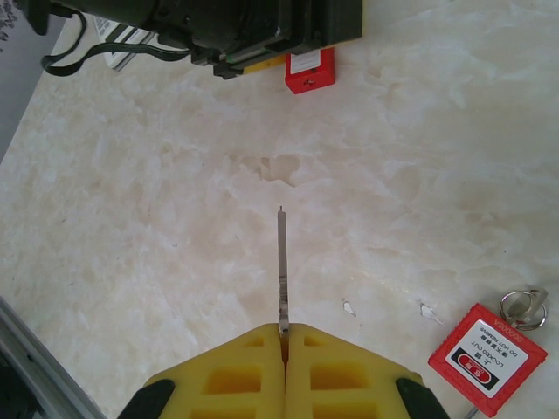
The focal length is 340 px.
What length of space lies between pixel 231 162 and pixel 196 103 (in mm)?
93

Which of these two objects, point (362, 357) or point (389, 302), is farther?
point (389, 302)

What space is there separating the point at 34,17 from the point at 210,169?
0.188 meters

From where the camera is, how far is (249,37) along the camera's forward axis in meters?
0.213

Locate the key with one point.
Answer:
(281, 262)

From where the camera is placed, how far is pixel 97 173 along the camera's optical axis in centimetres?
42.3

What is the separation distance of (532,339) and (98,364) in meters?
0.369

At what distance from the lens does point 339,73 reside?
0.955ft

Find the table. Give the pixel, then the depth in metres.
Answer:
(130,217), 0.374 metres

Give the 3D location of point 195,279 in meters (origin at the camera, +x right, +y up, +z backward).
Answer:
(-0.077, -0.060, -0.311)

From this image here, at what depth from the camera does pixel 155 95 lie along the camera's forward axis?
0.406m

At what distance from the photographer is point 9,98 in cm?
60.7

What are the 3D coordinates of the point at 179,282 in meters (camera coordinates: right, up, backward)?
(-0.093, -0.064, -0.320)

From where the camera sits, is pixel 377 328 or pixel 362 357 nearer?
pixel 362 357

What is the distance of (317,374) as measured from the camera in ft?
0.231

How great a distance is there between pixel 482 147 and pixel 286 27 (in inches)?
5.81

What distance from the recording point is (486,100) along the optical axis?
0.758 ft

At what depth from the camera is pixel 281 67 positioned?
32.4 centimetres

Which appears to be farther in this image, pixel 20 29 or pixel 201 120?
pixel 20 29
